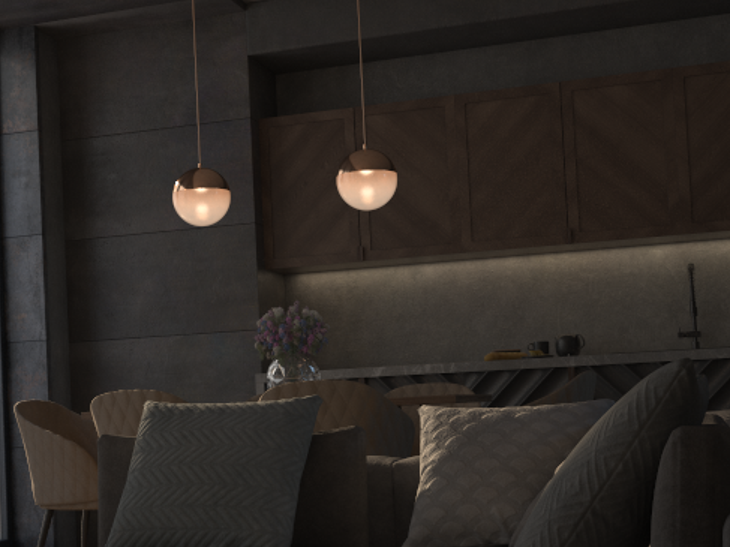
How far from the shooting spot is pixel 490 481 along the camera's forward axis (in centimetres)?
327

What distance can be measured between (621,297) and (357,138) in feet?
5.54

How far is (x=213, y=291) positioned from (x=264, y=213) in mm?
535

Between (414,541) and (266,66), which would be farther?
(266,66)

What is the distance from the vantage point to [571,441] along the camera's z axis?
3.34 meters

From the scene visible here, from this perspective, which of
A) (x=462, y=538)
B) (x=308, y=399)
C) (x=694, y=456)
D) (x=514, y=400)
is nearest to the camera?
(x=694, y=456)

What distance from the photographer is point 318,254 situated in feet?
24.5

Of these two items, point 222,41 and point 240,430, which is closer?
point 240,430

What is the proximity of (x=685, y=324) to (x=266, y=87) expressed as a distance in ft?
8.94

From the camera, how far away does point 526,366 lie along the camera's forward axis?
6.86m

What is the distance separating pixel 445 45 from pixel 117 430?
379 cm

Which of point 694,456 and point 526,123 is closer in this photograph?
point 694,456

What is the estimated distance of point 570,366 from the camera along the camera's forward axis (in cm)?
681

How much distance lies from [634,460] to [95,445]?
4037mm

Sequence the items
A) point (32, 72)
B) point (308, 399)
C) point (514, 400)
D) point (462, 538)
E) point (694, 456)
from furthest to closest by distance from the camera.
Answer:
1. point (32, 72)
2. point (514, 400)
3. point (308, 399)
4. point (462, 538)
5. point (694, 456)

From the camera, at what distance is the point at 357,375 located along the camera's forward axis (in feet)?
23.3

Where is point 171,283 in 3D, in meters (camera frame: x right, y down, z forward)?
(-1.11, 0.06, 7.53)

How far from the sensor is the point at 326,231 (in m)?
7.47

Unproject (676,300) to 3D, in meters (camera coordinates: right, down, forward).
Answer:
(1.67, 0.15, 7.29)

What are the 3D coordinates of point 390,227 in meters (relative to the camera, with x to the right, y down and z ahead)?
(0.14, -0.25, 7.38)

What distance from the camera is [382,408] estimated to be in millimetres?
4387

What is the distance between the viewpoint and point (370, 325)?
7.71 meters

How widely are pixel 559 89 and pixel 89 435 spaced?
10.4 ft
